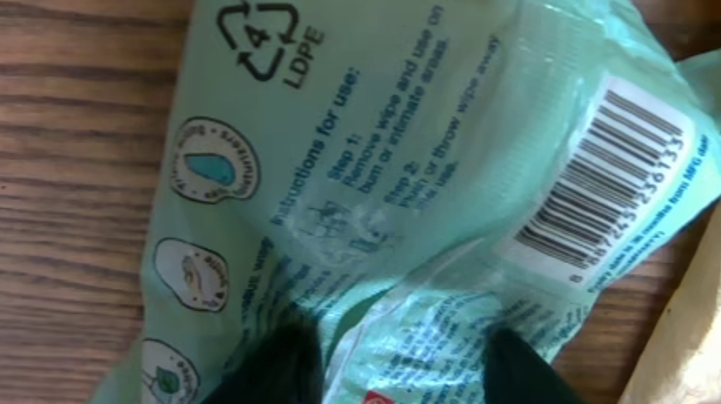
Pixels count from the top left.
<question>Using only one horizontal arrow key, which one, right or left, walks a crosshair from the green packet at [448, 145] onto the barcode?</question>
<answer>right</answer>
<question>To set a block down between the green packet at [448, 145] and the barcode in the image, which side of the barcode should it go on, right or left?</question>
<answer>left</answer>
